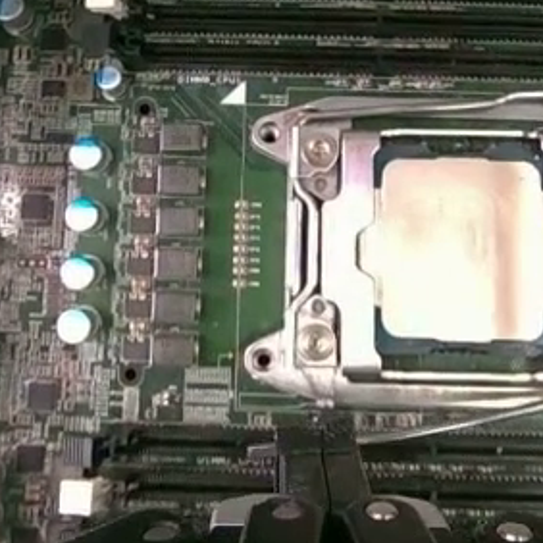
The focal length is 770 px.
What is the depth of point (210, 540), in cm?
10.7
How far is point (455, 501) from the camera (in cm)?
17.5
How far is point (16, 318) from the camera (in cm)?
18.7
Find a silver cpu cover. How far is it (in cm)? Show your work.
Location: (461, 230)
Opposite edges: (451, 100), (458, 404)
Size in the image = √((458 - 451)² + (404 - 100)²) = 304 px
True size ≈ 7.4 cm
Depth = focal length × true size / size in the image = 770 × 7.4 / 304 = 18.7 cm
